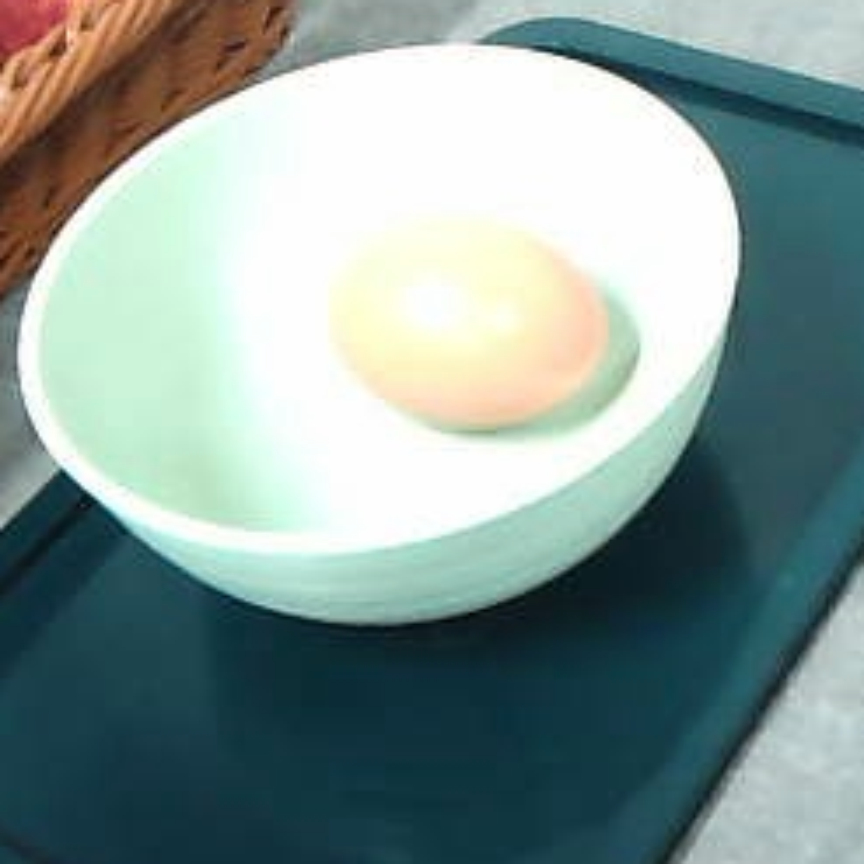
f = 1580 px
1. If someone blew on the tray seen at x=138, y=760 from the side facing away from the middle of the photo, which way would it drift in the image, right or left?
right
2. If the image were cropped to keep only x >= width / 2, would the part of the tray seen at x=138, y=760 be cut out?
yes
